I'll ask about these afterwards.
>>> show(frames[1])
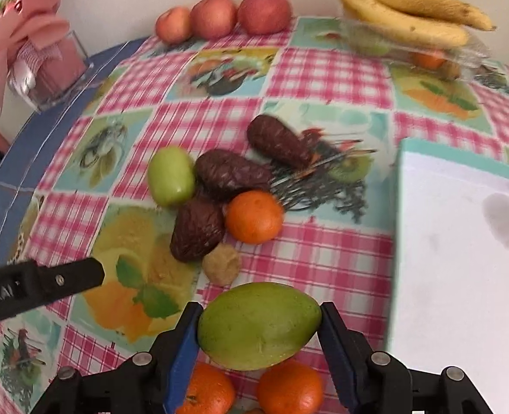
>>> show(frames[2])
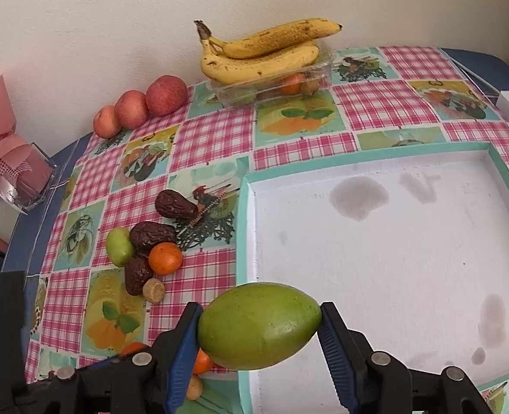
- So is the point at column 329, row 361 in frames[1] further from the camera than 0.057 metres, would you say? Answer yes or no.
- yes
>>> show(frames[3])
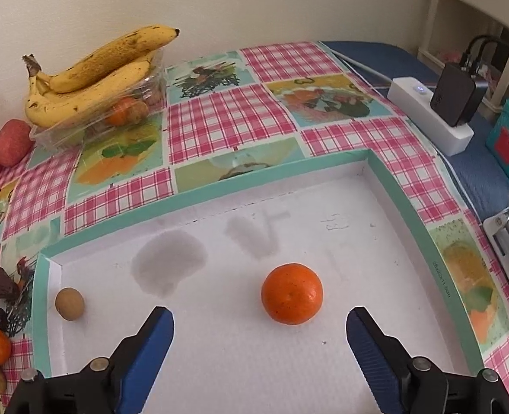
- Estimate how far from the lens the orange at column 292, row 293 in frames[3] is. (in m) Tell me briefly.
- The camera is 0.136 metres from the orange at column 292, row 293 in frames[3].
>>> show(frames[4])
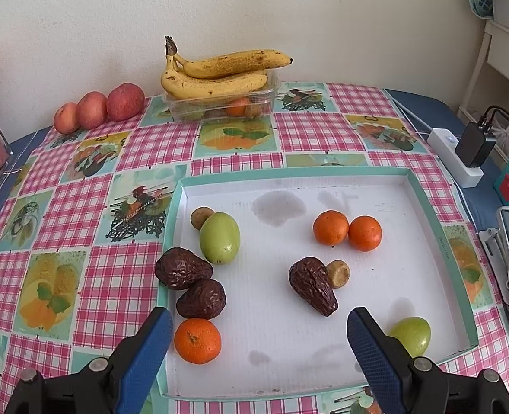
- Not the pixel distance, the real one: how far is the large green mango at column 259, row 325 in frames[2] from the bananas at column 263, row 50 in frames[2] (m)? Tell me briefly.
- Somewhere around 0.372 metres.
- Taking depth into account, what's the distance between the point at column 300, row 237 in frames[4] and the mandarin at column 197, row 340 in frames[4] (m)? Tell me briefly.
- Roughly 0.146 metres.
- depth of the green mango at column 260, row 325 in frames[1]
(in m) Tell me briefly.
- The green mango at column 260, row 325 in frames[1] sits about 0.088 metres away.
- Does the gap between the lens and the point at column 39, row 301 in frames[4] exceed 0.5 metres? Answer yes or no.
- no
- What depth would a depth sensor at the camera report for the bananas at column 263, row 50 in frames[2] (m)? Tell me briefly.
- About 0.342 metres from the camera.
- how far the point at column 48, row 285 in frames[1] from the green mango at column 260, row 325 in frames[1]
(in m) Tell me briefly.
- About 0.105 metres.
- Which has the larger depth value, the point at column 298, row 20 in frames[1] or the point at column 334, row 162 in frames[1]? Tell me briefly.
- The point at column 298, row 20 in frames[1] sits farther back.
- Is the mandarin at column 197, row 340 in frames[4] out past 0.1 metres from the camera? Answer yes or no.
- yes
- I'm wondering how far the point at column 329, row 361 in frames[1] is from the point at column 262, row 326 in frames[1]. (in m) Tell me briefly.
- About 0.030 metres, straight-line.
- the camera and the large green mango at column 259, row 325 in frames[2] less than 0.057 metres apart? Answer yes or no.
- no
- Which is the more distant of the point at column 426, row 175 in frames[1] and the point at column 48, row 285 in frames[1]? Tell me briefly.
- The point at column 426, row 175 in frames[1], it's more distant.
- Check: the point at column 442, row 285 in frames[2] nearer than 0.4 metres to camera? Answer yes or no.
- yes
